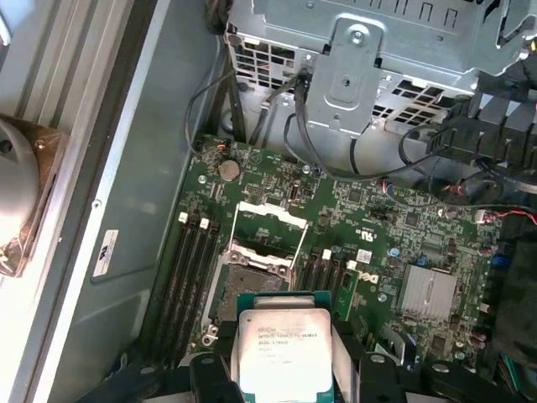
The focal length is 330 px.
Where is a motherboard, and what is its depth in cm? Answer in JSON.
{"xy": [263, 224], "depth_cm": 31.9}
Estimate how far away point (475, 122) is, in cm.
24.6
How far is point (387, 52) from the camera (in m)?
0.246
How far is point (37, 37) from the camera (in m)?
0.362
